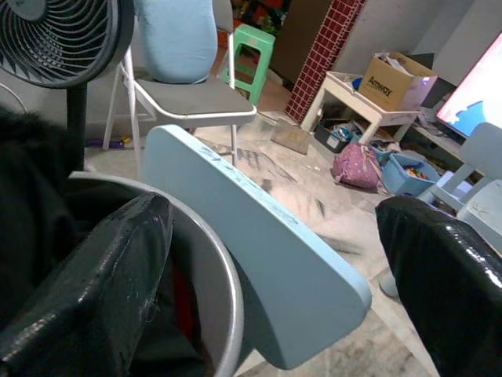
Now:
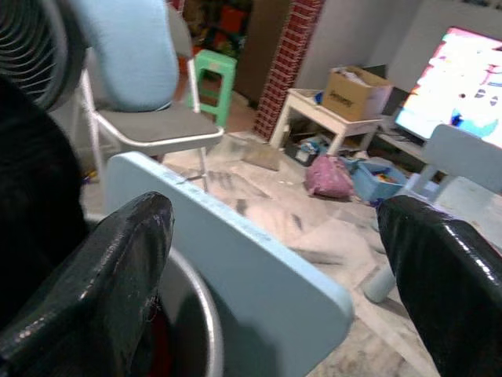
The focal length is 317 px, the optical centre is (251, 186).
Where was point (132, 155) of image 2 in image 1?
[171, 128]
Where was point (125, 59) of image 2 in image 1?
[167, 29]
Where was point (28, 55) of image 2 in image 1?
[82, 23]
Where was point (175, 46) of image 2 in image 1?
[216, 19]
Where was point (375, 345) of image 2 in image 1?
[384, 336]
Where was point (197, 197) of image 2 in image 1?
[231, 175]
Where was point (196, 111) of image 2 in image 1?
[231, 87]
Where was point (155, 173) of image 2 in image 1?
[193, 147]
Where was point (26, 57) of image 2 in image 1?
[80, 25]
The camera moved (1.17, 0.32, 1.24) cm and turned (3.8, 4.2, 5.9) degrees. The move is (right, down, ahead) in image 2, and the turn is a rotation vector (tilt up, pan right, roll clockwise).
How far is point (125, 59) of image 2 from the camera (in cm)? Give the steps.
In image 1: (167, 29)
Lens distortion: small
Without the rotation = (167, 29) rotated by (-3.8, -4.2, -5.9) degrees = (130, 61)
Shift in x = 130 - 125 = 5 px, too small to triangulate
Estimated depth ≈ 100.0 cm
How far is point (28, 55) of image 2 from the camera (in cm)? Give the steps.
In image 1: (82, 23)
Lens distortion: small
Without the rotation = (82, 23) rotated by (-3.8, -4.2, -5.9) degrees = (41, 62)
Shift in x = 41 - 28 = 13 px
Pixels from centre = 41 - 251 = -210 px
Depth = (focal length * move right - pixels from centre * move ahead) / shift = (317 * 1.17 - (-210) * 1.24) / 13 = (370.89 - (-260.4)) / 13 = 631.29 / 13 = 48.6 cm
